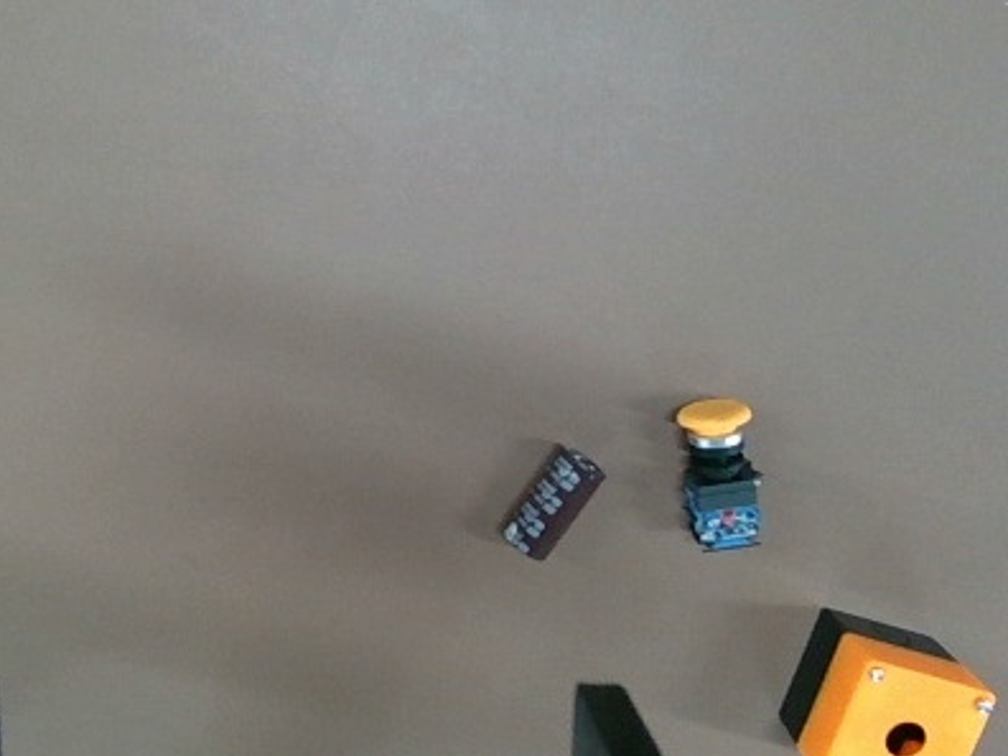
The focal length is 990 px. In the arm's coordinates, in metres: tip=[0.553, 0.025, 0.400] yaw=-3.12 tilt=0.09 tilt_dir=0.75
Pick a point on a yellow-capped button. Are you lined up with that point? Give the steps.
Yellow-capped button: pixel (719, 416)
Spot straight below the gripper: (379, 333)
Offset right in the picture ≈ 0.184 m
Offset up in the picture ≈ -0.043 m
Picture right, in the arm's axes = (cos(yaw), sin(yaw)) = (cos(-3.12), sin(-3.12)) = (-1.000, -0.022)
Picture up, in the arm's axes = (-sin(yaw), cos(yaw)) = (0.022, -1.000)
Move = offset right * picture right + offset up * picture up = 0.184 * (-1.000, -0.022) + (-0.043) * (0.022, -1.000) = (-0.185, 0.039) m
Goal = tip + move = (0.553, 0.025) + (-0.185, 0.039) = (0.368, 0.064) m
Distance to move = sqrt((-0.185)^2 + 0.039^2) = 0.189 m
Lined up (within 0.02 m)? 0.189 >= 0.02, so no
